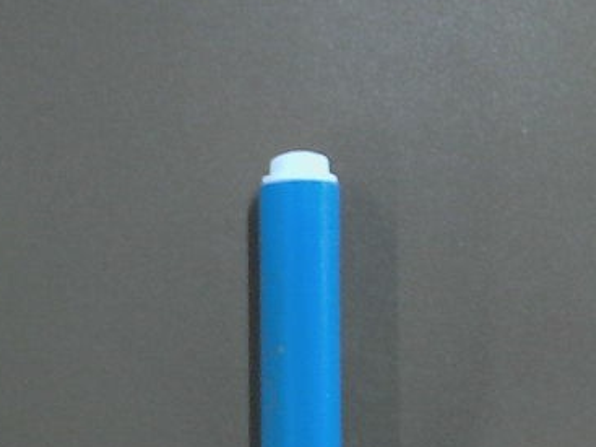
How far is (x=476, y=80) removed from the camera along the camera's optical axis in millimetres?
160

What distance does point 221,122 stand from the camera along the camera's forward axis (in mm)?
156

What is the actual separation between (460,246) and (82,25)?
92 mm

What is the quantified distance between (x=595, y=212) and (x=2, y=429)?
0.129 m

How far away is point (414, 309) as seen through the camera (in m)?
0.156

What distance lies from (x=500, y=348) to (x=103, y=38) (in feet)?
0.343

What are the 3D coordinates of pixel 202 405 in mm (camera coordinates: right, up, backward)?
(-20, -37, -151)

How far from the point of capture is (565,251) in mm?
159

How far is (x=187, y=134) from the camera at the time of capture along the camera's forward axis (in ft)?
0.510

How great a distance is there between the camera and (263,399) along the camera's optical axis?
14.3 centimetres

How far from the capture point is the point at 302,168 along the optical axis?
146mm

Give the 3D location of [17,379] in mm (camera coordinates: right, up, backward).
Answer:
(-57, -32, -149)

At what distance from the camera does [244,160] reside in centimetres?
15.6

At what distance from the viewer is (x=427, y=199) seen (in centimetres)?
15.8

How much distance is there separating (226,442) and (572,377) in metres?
0.072

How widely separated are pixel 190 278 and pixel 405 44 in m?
0.066

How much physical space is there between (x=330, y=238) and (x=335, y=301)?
0.48 inches

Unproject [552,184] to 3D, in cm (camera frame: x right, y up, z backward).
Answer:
(5.2, 0.8, -16.0)
